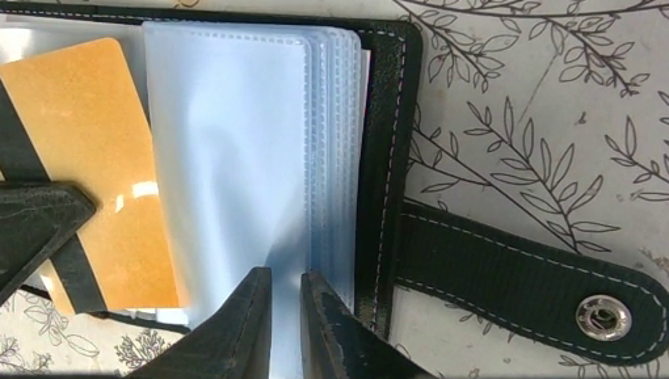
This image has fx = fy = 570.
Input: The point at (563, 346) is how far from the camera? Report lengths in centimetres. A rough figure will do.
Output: I'd say 12 centimetres.
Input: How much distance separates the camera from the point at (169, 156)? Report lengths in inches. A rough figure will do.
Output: Approximately 6 inches.
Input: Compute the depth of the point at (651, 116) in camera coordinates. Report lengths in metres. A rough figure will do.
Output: The depth is 0.11 metres.
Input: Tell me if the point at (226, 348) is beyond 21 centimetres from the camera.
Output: Nope
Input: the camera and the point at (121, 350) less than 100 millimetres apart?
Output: Nope
